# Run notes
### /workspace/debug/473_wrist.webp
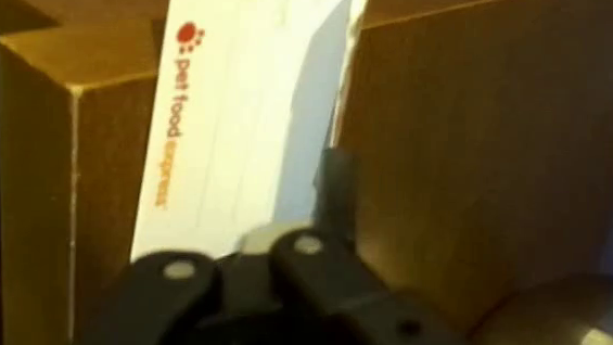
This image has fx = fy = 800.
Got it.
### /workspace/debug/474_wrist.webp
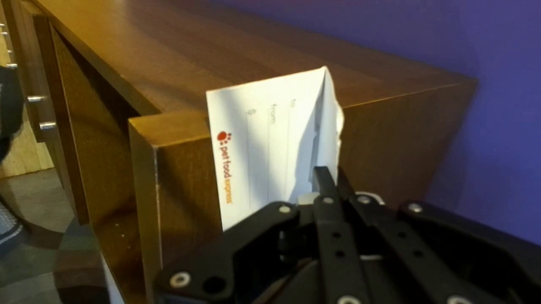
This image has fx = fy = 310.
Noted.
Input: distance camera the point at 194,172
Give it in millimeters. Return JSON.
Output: {"value_mm": 155}
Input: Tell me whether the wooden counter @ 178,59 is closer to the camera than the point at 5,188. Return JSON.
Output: {"value": true}
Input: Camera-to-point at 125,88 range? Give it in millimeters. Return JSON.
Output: {"value_mm": 213}
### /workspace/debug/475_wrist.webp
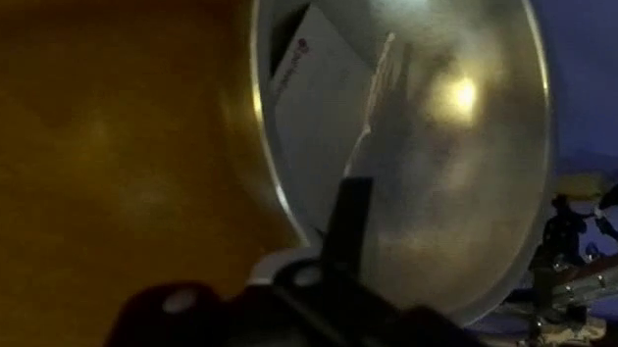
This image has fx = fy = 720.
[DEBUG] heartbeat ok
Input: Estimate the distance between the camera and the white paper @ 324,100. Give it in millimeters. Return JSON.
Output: {"value_mm": 318}
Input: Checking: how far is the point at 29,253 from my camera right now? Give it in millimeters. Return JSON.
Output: {"value_mm": 257}
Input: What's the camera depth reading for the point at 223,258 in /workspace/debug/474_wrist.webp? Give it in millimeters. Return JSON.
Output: {"value_mm": 94}
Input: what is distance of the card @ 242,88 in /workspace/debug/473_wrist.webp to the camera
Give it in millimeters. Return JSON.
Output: {"value_mm": 203}
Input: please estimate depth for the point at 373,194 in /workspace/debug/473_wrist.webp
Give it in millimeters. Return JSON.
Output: {"value_mm": 282}
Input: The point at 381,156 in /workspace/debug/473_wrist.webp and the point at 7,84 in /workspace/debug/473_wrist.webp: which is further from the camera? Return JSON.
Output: {"value": "point at 381,156 in /workspace/debug/473_wrist.webp"}
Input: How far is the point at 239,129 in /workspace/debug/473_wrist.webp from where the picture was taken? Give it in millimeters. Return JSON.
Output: {"value_mm": 210}
